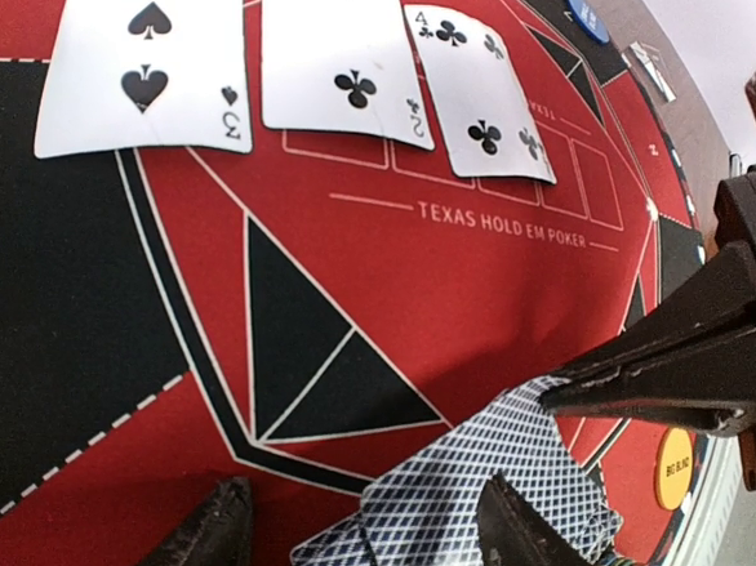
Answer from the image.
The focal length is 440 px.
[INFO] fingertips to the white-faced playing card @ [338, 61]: 13.1 cm.
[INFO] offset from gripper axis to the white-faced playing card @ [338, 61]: 1.0 cm left and 9.8 cm up.
